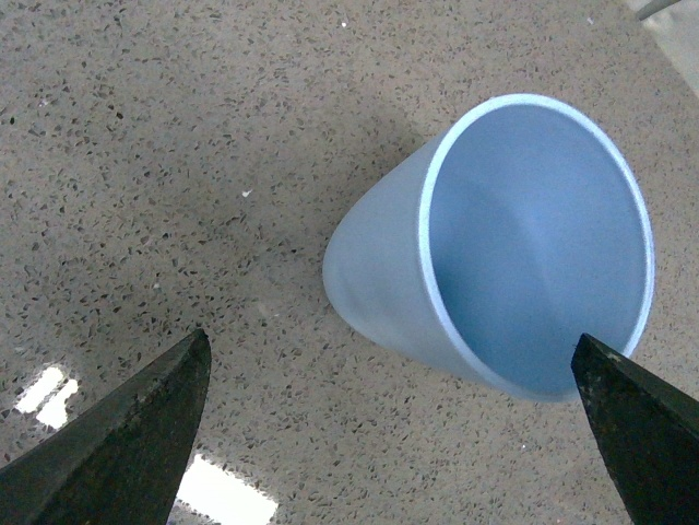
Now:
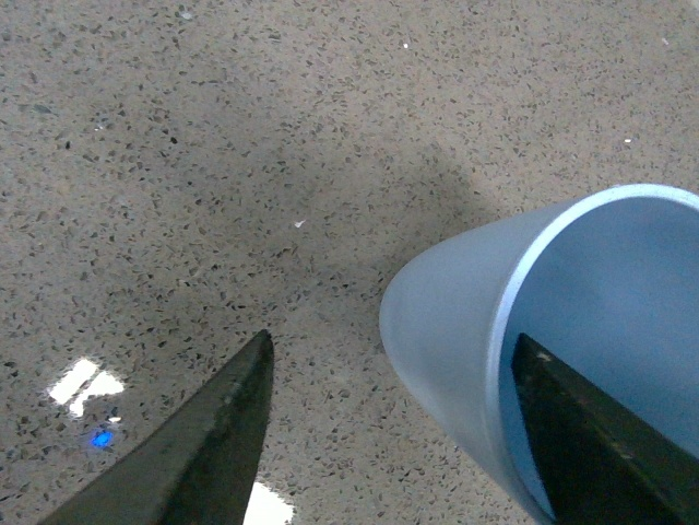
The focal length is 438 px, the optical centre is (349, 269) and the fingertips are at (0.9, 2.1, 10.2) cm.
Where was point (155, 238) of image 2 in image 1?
[105, 209]
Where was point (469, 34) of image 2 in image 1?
[404, 13]
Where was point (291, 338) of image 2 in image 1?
[242, 301]
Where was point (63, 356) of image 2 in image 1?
[17, 324]
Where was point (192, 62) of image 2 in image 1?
[135, 41]
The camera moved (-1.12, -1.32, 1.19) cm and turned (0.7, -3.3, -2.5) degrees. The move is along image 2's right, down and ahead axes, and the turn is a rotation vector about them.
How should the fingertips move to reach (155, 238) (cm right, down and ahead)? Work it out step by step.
Same point in image 1: (105, 209)
Lens distortion: small
With the camera's turn undone = (105, 209) rotated by (-0.7, 3.3, 2.5) degrees = (140, 206)
Parallax in y = 206 - 238 = -32 px
Pixels from centre = 206 - 269 = -63 px
Depth = (focal length · move down - pixels from centre · move ahead) / parallax = (438 · (-1.32) - (-63) · 1.19) / (-32) = (-578.16 - (-74.97)) / (-32) = -503.19 / (-32) = 15.7 cm
Right of the camera = (x - centre x) · depth / focal length = (155 - 349) · 15.7 / 438 = -7.0 cm
Down from the camera = (y - centre y) · depth / focal length = (238 - 269) · 15.7 / 438 = -1.1 cm
From the fingertips = (right, down, depth) - fingertips = (-7.0, -1.1, 15.7) - (0.9, 2.1, 10.2) = (-7.9, -3.2, 5.5) cm
Between the fingers? no
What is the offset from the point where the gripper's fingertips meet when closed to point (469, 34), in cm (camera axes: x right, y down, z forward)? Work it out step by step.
Same point in image 1: (404, 13)
Lens distortion: small
With the camera's turn undone = (404, 13) rotated by (-0.7, 3.3, 2.5) degrees = (440, 21)
Parallax in x = 440 - 469 = -29 px
Pixels from centre = 440 - 349 = 91 px
Depth = (focal length · move right - pixels from centre · move ahead) / parallax = (438 · (-1.12) - 91 · 1.19) / (-29) = (-490.56 - 108.29) / (-29) = -598.85 / (-29) = 20.7 cm
Right of the camera = (x - centre x) · depth / focal length = (469 - 349) · 20.7 / 438 = 5.7 cm
Down from the camera = (y - centre y) · depth / focal length = (34 - 269) · 20.7 / 438 = -11.1 cm
From the fingertips = (right, down, depth) - fingertips = (5.7, -11.1, 20.7) - (0.9, 2.1, 10.2) = (4.8, -13.2, 10.5) cm
Between the fingers? no
